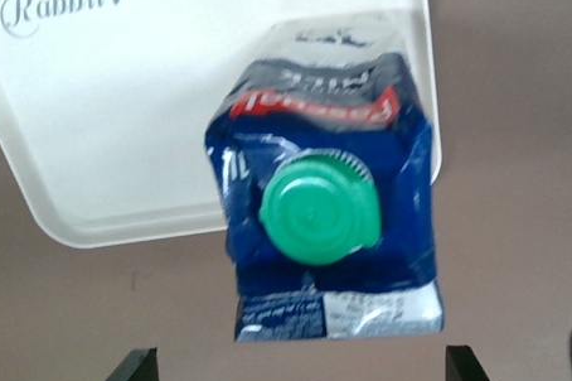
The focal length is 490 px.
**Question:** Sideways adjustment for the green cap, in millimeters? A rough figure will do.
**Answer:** 7 millimetres right

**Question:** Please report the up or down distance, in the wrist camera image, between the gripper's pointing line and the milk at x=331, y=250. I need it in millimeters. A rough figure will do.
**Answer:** 41 millimetres up

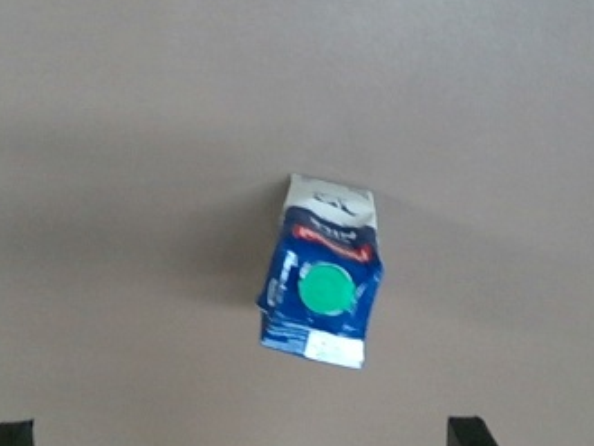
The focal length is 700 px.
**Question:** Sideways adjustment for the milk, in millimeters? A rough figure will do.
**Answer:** 34 millimetres right

